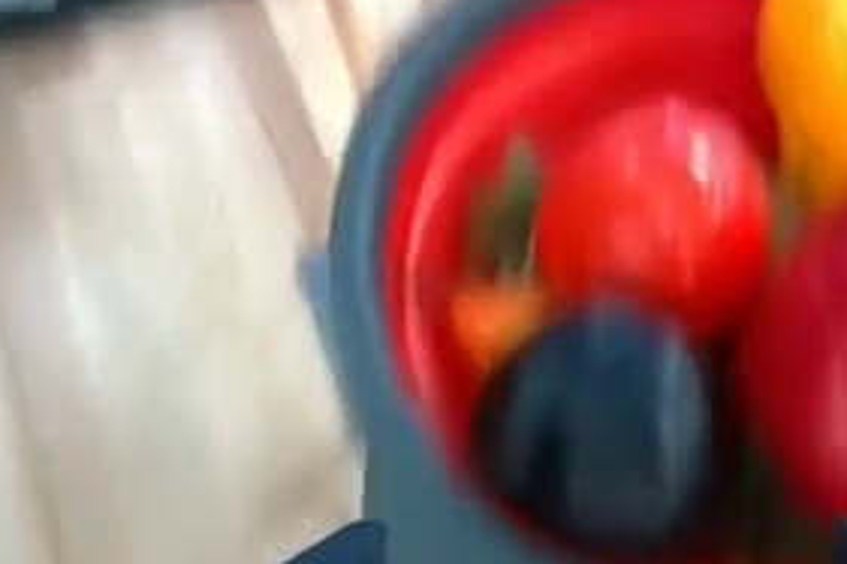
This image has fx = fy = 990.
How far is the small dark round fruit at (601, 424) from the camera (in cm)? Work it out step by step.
Physical size ≈ 5.0 cm
Opposite edges: (524, 346), (694, 517)
Apparent size = √((694 - 524)² + (517 - 346)²) = 241 px
Distance = focal length · physical size / apparent size = 990 · 5.0 / 241 = 20.5 cm
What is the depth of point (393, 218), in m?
0.23
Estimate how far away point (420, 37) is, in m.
0.24
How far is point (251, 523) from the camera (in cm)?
41.2
